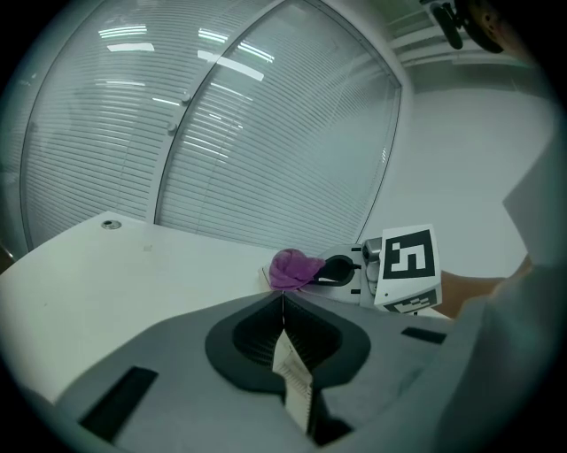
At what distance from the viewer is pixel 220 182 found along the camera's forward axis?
0.45m

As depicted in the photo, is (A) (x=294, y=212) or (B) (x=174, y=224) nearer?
(B) (x=174, y=224)

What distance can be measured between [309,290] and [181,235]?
45.2 centimetres

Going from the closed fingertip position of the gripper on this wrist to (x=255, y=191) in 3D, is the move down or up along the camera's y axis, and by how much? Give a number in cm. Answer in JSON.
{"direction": "up", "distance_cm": 18.4}

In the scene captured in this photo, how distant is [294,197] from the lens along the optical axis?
1.941 feet

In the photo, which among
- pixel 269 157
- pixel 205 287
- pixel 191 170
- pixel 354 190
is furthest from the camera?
pixel 354 190

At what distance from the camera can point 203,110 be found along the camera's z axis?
0.33 metres

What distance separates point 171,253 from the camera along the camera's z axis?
0.29 meters

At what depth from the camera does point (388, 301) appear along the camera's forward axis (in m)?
0.10

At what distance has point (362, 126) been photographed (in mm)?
607

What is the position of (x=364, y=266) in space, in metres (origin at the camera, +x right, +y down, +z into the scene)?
(0.112, 0.060, 0.168)

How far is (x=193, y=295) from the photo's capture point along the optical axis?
0.22 meters

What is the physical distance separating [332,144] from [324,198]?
0.27 meters

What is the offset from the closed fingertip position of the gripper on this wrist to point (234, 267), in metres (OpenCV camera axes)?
(-0.159, 0.076, 0.263)

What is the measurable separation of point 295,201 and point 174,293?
0.53 m

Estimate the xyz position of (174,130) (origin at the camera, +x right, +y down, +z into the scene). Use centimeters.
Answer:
(-35.2, -30.1, 30.0)

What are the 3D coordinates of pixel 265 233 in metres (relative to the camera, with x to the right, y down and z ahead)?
(-0.088, 0.039, 0.591)

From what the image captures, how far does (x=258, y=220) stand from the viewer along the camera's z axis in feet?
1.84

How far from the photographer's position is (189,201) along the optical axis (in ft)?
1.39

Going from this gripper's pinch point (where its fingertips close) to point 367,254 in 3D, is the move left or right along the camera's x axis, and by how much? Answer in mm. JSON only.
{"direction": "right", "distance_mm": 102}

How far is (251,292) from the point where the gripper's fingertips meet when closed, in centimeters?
24.8

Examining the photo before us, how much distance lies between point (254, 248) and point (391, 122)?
1.26 metres

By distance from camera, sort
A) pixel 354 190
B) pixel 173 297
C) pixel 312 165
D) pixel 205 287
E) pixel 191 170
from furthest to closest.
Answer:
pixel 354 190 > pixel 312 165 > pixel 191 170 > pixel 205 287 > pixel 173 297

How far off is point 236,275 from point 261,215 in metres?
0.28

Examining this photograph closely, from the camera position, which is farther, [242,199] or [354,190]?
[354,190]

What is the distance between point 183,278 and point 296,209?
501mm

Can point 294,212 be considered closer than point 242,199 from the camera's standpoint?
No
